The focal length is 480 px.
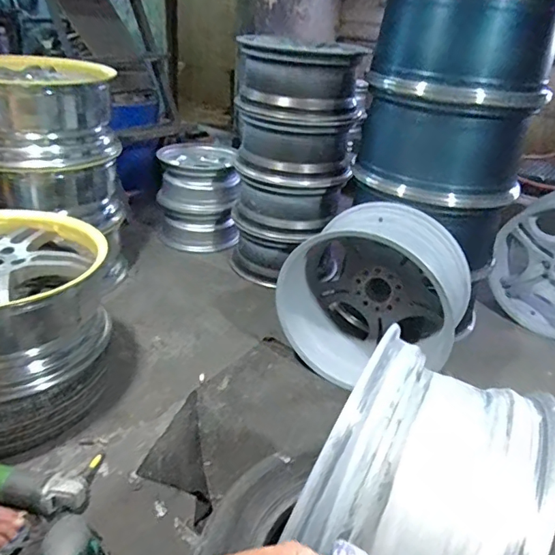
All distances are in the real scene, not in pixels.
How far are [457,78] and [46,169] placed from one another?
117.6 centimetres

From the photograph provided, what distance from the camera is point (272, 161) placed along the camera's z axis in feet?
5.366

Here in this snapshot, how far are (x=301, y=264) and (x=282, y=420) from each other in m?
0.396

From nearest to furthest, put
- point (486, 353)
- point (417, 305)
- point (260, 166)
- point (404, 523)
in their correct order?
point (404, 523) → point (417, 305) → point (486, 353) → point (260, 166)

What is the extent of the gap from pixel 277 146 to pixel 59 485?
1159mm

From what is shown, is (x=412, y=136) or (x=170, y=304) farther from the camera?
(x=170, y=304)

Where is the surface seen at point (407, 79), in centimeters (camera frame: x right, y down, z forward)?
(34.6, -52.8, 129.3)

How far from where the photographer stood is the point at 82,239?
1.263 m

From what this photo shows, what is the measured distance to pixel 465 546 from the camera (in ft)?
1.488

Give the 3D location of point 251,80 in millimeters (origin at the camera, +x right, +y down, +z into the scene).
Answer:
(-84, -630, 1548)

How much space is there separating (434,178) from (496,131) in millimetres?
194

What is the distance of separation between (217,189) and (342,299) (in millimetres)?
723

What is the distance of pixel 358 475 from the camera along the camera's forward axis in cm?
48.4

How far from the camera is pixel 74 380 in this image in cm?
106.6

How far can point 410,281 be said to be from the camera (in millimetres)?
1300

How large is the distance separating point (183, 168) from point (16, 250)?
0.932m

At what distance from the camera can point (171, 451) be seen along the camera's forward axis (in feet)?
3.540

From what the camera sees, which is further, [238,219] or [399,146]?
[238,219]

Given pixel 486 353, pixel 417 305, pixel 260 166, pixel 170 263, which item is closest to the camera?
pixel 417 305

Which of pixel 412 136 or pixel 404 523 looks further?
pixel 412 136

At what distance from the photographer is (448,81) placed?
1254 mm

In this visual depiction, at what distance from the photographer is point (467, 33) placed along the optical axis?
3.896 ft

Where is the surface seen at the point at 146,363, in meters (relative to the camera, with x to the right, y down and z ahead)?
(-0.366, 0.239, 1.352)
